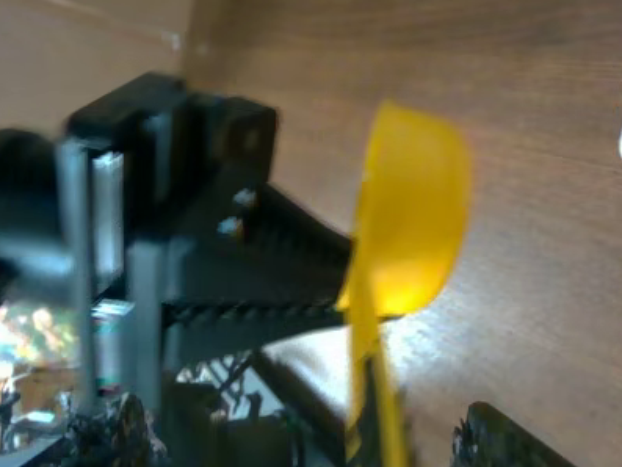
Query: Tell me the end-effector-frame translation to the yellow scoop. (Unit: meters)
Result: Right by 0.029 metres, up by 0.032 metres, forward by 0.059 metres.
